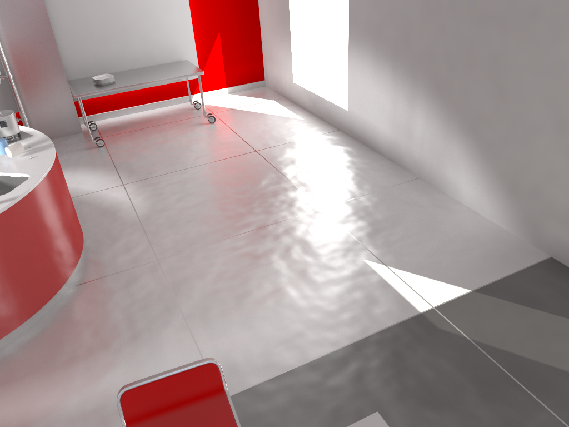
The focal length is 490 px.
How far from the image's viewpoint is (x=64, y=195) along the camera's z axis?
12.2ft

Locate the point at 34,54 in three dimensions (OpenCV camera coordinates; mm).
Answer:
(-2955, -1883, 5829)

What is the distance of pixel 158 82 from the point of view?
19.4ft

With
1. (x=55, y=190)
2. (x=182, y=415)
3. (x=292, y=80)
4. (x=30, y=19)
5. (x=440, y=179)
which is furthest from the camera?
(x=292, y=80)

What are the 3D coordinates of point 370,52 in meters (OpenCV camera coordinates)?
(0.87, -1.63, 4.99)

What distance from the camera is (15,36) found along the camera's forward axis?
5.67m

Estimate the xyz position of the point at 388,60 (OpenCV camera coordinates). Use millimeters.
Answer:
(1006, -1473, 4759)

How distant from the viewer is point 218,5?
6.86 meters

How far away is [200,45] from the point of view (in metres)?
7.00

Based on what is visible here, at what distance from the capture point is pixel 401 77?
4653mm

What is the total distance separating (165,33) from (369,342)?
5.07 m

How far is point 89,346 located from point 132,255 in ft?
3.22

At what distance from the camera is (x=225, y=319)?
331 centimetres

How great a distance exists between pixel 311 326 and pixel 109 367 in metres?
1.28

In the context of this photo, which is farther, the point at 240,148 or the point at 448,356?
the point at 240,148

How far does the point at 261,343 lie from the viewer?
3099 mm

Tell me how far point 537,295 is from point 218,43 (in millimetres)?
5513

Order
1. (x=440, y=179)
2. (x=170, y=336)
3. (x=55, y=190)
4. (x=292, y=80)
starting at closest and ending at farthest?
(x=170, y=336), (x=55, y=190), (x=440, y=179), (x=292, y=80)

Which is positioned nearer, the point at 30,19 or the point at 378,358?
the point at 378,358

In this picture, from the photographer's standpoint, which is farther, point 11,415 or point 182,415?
point 11,415

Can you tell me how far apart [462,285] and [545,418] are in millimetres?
1071

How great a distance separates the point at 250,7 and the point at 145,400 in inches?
252

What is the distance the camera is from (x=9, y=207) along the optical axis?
3.03 m
